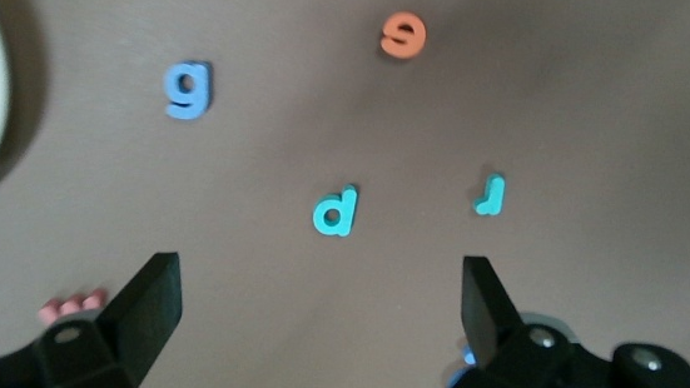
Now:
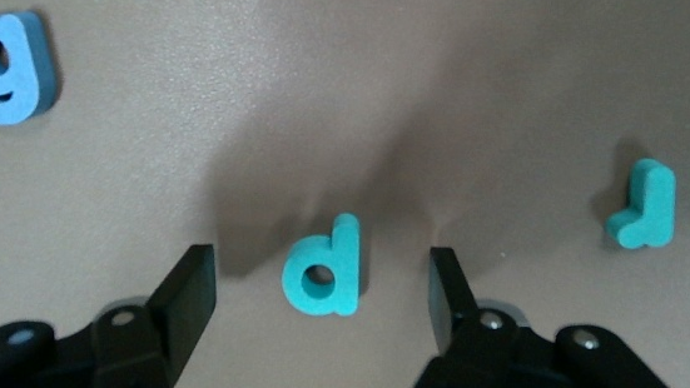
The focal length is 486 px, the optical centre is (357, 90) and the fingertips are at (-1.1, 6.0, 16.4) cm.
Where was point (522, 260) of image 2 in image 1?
[432, 217]
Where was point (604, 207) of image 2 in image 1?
[472, 194]
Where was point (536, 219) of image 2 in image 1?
[440, 197]
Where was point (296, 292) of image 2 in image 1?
[319, 222]
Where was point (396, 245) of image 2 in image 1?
[372, 203]
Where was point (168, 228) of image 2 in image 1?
[254, 181]
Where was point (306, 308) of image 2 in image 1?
[323, 231]
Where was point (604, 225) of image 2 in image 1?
[471, 203]
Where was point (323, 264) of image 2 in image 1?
[336, 208]
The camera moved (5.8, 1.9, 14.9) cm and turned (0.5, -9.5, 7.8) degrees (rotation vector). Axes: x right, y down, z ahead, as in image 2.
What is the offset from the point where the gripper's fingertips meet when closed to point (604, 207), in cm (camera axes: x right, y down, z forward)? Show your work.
Same point in image 1: (472, 194)
Lens distortion: small
Corrected for the turn = (472, 194) rotated by (-0.5, 9.5, -7.8) degrees = (576, 181)
Disparity in x = 576 - 604 = -28 px
Pixels from centre = 576 - 357 = 219 px
Depth = (focal length * move right - pixels from centre * move ahead) / disparity = (486 * 5.8 - 219 * 14.9) / (-28) = (2818.8 - 3263.1) / (-28) = -444.3 / (-28) = 15.9 cm
Right of the camera = (x - centre x) * depth / focal length = (604 - 357) * 15.9 / 486 = 8.1 cm
Down from the camera = (y - centre y) * depth / focal length = (207 - 90) * 15.9 / 486 = 3.8 cm
From the fingertips = (right, down, depth) - fingertips = (8.1, 3.8, 15.9) - (-1.1, 6.0, 16.4) = (9.2, -2.2, -0.5) cm
Between the fingers? no
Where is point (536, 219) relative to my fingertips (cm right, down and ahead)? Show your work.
Same point in image 1: (440, 197)
Lens distortion: small, but there's too little parallax to triangulate reliably
Estimated depth ≈ 15.2 cm
Right of the camera = (x - centre x) * depth / focal length = (536 - 357) * 15.2 / 486 = 5.6 cm
Down from the camera = (y - centre y) * depth / focal length = (219 - 90) * 15.2 / 486 = 4.0 cm
From the fingertips = (right, down, depth) - fingertips = (5.6, 4.0, 15.2) - (-1.1, 6.0, 16.4) = (6.7, -2.0, -1.2) cm
Between the fingers? no
